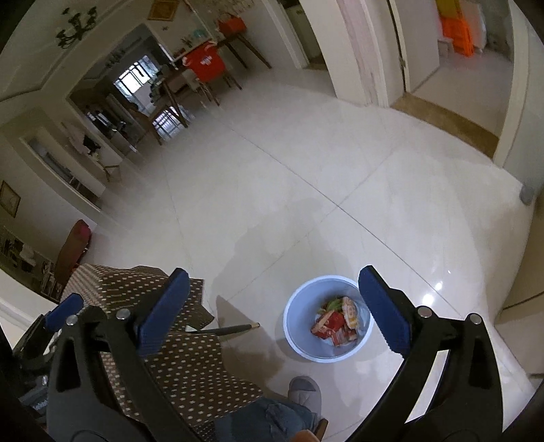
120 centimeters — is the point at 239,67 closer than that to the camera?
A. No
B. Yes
A. No
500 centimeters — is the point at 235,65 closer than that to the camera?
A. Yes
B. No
A. Yes
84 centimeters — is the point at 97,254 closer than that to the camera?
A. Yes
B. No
B. No
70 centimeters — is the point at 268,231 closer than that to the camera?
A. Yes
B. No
B. No
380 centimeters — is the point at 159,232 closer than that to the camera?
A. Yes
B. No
A. Yes
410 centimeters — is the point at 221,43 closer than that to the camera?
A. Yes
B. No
A. Yes
